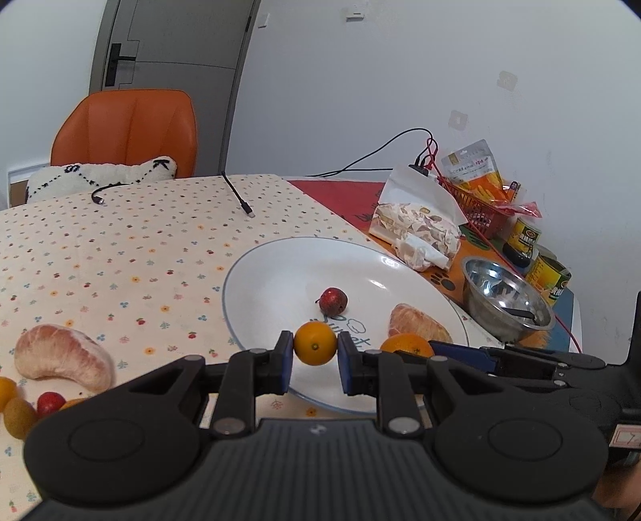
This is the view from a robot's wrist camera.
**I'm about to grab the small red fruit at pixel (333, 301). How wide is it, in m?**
Just about 0.026 m.

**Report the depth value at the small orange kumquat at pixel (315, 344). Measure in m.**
Maybe 0.139 m.

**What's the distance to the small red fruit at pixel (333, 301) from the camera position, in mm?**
Around 250 mm.

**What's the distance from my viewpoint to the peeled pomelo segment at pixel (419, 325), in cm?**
Estimated at 23.0 cm.

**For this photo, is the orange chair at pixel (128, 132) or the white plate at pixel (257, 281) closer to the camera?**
Closer: the white plate

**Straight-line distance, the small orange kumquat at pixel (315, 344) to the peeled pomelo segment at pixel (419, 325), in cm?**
It comes to 12.4 cm.

